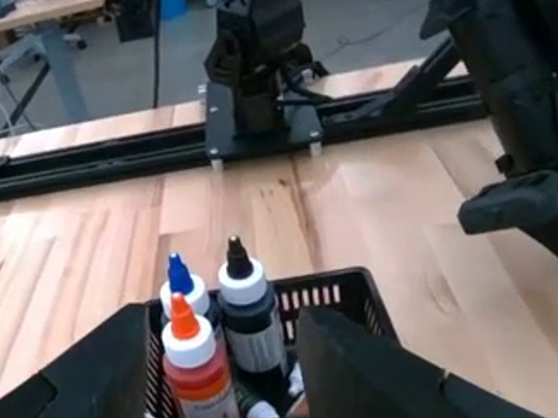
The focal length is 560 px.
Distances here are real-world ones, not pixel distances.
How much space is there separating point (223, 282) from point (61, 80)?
2.225 metres

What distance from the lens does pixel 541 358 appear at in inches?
14.91

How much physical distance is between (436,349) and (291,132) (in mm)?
299

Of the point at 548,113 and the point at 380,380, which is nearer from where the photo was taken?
the point at 380,380

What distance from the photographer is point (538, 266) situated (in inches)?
17.57

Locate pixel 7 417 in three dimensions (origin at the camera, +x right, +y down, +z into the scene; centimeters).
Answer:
(-3.0, 2.4, 5.8)

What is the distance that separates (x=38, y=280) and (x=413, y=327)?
32.7 cm

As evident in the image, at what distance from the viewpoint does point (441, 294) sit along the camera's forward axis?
1.417ft

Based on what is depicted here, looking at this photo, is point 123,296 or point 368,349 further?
point 123,296

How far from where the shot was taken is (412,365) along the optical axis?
0.265ft

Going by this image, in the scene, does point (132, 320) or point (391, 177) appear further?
point (391, 177)

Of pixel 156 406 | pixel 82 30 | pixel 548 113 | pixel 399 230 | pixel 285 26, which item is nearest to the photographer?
pixel 156 406

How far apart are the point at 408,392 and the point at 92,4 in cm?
191.5

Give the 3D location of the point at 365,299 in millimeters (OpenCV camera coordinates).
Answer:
(54, 59, 377)

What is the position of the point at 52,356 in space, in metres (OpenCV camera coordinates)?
(-0.178, 0.117, 0.415)

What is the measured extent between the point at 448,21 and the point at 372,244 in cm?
18.0

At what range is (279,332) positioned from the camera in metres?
0.341

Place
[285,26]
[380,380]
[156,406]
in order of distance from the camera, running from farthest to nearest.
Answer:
1. [285,26]
2. [156,406]
3. [380,380]

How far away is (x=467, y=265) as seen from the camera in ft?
1.493

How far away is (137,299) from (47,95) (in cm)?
316.1

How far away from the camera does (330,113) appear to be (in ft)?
2.167

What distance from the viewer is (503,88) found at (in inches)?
15.22

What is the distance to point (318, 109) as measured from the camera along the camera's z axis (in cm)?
66.2
